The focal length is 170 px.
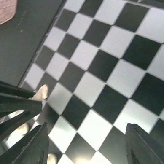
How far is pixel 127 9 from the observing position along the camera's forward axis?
186mm

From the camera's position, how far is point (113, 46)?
0.188m

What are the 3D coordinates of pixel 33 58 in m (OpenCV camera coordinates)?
(-0.078, -0.038, 0.262)

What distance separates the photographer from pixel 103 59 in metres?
0.191

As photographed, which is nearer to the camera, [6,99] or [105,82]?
[6,99]

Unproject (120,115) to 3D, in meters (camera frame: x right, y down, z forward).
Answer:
(0.039, 0.034, 0.168)

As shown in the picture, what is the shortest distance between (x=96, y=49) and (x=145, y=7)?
0.235 feet

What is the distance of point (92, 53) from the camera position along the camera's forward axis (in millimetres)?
201

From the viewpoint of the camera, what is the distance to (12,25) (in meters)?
0.346

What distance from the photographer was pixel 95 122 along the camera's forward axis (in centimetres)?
18.2

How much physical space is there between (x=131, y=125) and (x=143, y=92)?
0.271 ft

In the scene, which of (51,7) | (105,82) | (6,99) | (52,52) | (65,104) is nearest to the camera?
(6,99)

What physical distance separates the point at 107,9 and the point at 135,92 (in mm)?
110

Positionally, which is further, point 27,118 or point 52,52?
point 52,52

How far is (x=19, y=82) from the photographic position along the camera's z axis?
0.269 m

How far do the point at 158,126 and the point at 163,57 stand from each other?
2.52 inches

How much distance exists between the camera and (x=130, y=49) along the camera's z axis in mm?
176

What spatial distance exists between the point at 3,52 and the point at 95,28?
0.750 feet

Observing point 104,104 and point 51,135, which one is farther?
point 51,135

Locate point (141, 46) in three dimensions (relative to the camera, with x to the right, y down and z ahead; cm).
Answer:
(6.1, -3.7, 17.0)

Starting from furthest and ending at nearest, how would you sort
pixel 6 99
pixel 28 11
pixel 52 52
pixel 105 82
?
pixel 28 11 → pixel 52 52 → pixel 105 82 → pixel 6 99

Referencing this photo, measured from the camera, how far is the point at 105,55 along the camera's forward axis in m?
0.191

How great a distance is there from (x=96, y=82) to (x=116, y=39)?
54mm
